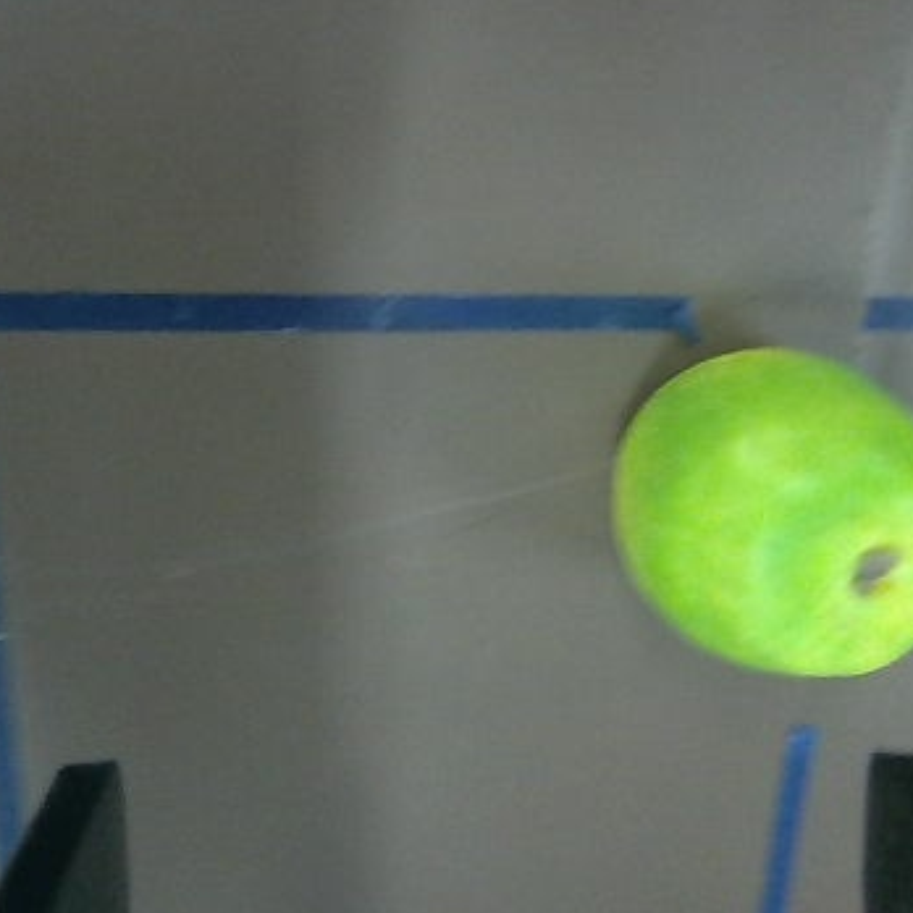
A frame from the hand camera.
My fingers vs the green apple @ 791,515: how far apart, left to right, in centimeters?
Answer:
Right 7.6 centimeters.
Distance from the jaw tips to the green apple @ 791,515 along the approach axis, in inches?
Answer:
4.5 inches.
